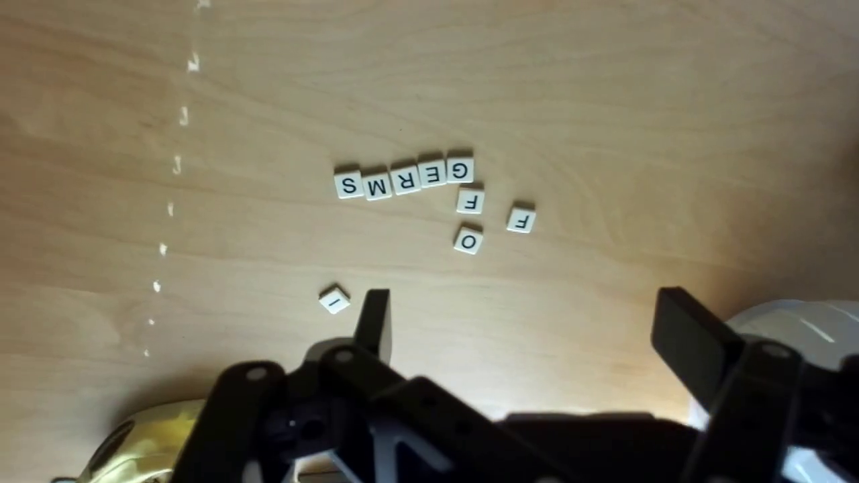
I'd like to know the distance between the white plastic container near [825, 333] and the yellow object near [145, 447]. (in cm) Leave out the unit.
52.8
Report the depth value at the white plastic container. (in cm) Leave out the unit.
35.3
